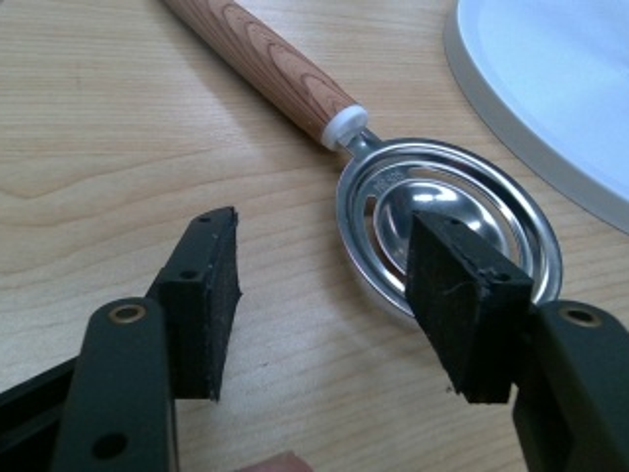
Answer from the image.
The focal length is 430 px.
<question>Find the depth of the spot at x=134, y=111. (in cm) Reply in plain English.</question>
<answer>The estimated depth of the spot at x=134, y=111 from the camera is 14.6 cm.</answer>
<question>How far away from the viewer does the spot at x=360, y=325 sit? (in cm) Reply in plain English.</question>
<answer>The spot at x=360, y=325 lies at roughly 12.5 cm from the camera.</answer>
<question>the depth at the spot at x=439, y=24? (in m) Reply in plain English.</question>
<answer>The distance from the camera to the spot at x=439, y=24 is 0.231 m.</answer>
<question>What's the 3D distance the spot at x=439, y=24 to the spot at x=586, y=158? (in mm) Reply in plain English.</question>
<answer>A straight line from the spot at x=439, y=24 to the spot at x=586, y=158 would be 106 mm long.</answer>
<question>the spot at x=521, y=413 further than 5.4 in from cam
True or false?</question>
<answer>False</answer>
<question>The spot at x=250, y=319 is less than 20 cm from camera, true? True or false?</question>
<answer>True</answer>
